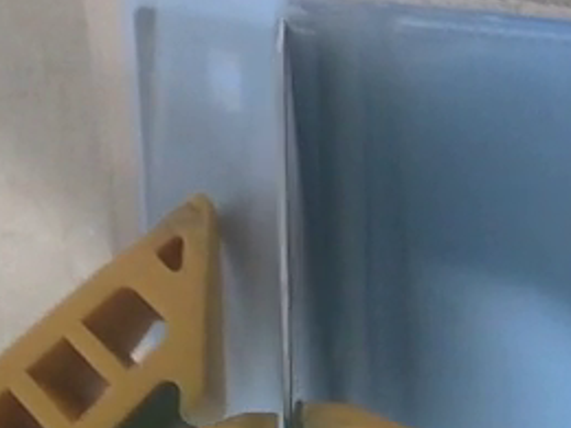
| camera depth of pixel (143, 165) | 18.5 centimetres |
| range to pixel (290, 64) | 13.6 centimetres |
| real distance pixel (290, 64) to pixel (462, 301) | 4.5 centimetres |
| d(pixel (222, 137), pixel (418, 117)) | 4.5 centimetres |
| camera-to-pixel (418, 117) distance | 11.9 centimetres |
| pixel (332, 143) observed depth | 13.5 centimetres |
